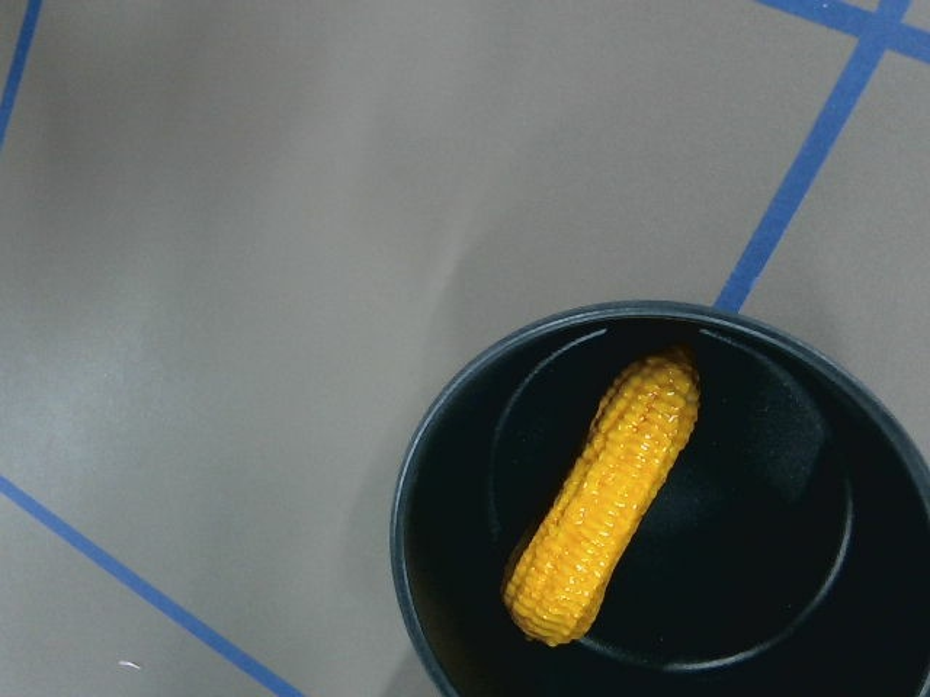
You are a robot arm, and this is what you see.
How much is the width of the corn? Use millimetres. 31
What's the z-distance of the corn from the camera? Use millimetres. 249
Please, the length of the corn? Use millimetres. 130
